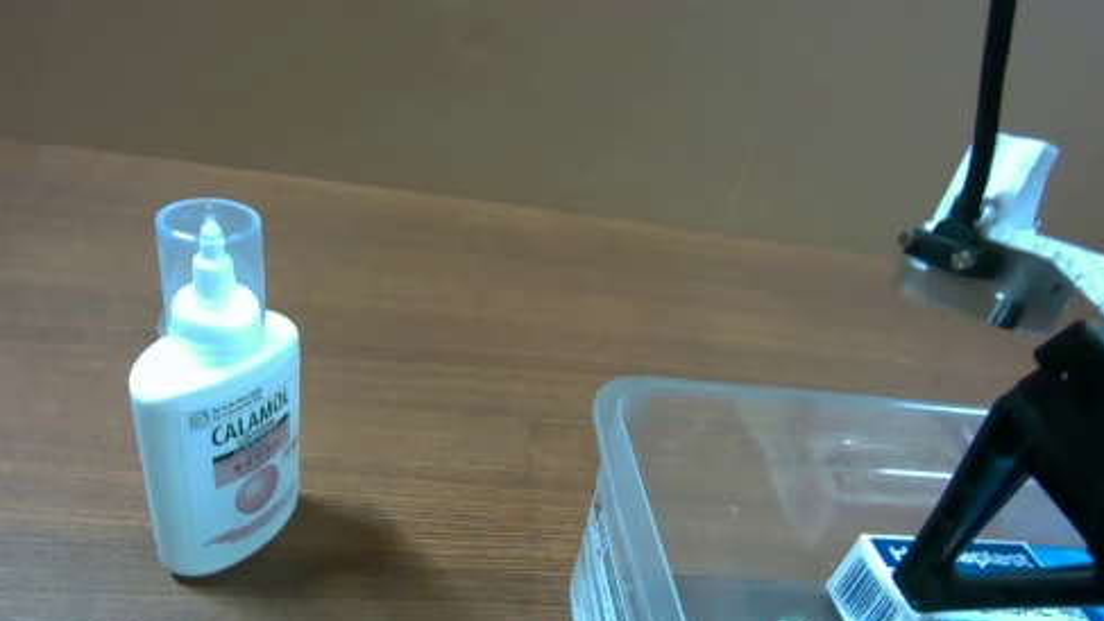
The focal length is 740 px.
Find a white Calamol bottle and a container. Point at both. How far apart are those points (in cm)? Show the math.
White Calamol bottle: pixel (216, 375), depth ≈ 22.9 cm
Container: pixel (749, 477), depth ≈ 28.1 cm
Offset in the image plane ≈ 18.7 cm
Depth offset = 28.1 - 22.9 = 5.2 cm
Distance = √(offset in the image plane² + depth offset²) = √(18.7² + 5.2²) = 19.4 cm
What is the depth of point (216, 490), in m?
0.25
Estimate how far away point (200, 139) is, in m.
0.55
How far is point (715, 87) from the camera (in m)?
0.55
